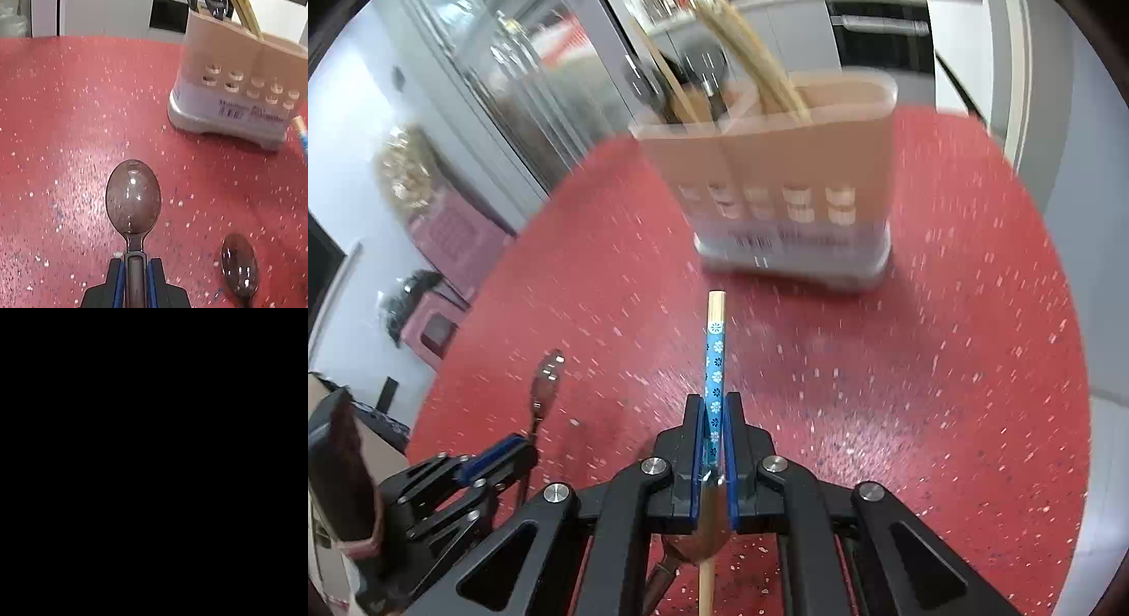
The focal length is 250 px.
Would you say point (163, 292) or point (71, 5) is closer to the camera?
point (163, 292)

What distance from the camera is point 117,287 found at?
3.56 inches

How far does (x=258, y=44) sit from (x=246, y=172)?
13.2 centimetres

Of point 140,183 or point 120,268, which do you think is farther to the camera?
point 140,183

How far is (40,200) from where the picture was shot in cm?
18.7

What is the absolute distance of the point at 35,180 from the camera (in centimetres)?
20.1

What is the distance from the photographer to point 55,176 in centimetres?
20.8

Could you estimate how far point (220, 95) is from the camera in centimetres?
25.9

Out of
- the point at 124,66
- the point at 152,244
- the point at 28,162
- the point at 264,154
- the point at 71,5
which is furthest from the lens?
the point at 71,5

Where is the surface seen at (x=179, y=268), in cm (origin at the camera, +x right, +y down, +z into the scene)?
(1.9, 8.0, 16.4)

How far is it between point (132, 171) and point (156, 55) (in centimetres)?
40.0

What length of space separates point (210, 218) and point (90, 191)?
0.102 meters

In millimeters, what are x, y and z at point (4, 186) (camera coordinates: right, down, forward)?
(-129, 23, 191)

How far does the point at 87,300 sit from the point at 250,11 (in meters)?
0.328

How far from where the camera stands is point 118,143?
0.254 m

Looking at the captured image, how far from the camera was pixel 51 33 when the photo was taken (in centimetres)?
54.5

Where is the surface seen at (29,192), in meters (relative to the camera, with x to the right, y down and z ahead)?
(-0.103, 0.029, 0.191)

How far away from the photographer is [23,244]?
155 mm

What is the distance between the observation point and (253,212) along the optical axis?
216 mm

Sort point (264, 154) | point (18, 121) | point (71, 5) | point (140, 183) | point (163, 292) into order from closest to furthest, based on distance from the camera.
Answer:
point (163, 292) → point (140, 183) → point (18, 121) → point (264, 154) → point (71, 5)

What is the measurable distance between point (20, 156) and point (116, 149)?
0.314 ft

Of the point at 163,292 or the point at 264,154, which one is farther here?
the point at 264,154

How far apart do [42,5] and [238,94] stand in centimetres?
52.0
